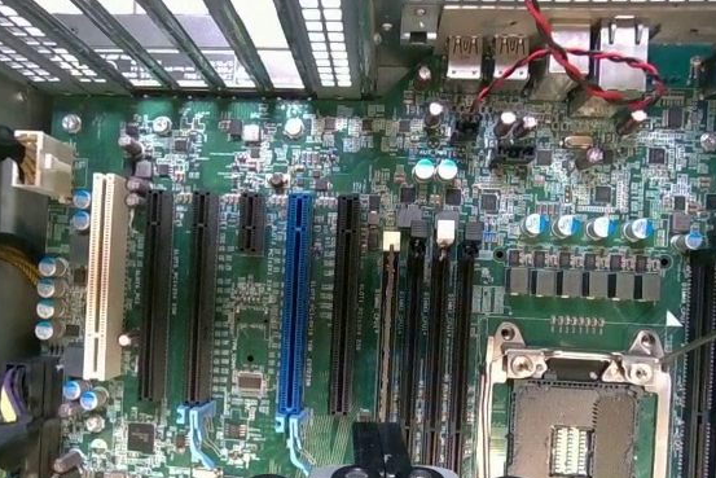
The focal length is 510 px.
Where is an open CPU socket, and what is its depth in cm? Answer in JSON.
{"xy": [579, 435], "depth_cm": 20.8}
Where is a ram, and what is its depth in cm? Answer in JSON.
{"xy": [389, 334], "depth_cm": 21.1}
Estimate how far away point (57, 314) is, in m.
0.22
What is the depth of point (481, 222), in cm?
21.1
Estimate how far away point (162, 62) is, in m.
0.19
